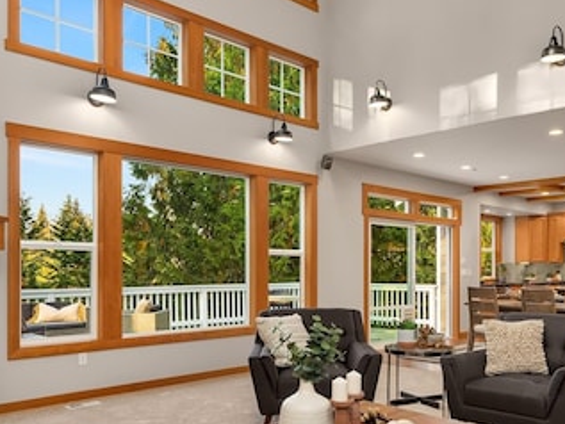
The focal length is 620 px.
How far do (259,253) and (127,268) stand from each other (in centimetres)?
151

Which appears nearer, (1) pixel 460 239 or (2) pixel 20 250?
(2) pixel 20 250

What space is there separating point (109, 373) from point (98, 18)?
3241 millimetres

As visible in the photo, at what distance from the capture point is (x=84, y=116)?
562cm

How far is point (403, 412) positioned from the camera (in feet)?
10.2

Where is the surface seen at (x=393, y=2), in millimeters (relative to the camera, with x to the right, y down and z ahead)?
(1251, -2355, 6857)

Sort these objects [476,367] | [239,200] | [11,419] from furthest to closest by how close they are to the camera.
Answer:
[239,200] > [11,419] > [476,367]

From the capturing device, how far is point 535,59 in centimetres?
546

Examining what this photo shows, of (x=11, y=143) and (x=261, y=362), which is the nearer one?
(x=261, y=362)

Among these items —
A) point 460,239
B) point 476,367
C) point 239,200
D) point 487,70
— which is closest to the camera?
point 476,367

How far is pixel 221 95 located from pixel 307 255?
2.12m

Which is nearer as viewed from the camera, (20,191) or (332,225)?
(20,191)

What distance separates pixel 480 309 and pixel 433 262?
2152mm

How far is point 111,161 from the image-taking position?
5794mm

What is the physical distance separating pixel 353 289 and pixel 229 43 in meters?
3.41

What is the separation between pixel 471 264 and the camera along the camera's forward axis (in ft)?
32.5

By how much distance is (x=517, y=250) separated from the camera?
1271 cm

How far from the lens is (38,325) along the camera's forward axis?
545 cm

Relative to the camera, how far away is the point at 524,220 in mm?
12712

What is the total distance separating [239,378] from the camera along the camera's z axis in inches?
250

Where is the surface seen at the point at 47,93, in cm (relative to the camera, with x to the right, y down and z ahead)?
(-197, -100, 540)

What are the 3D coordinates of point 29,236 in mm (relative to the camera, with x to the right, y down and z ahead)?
(-2104, 201, 5392)

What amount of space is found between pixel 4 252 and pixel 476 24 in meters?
4.75
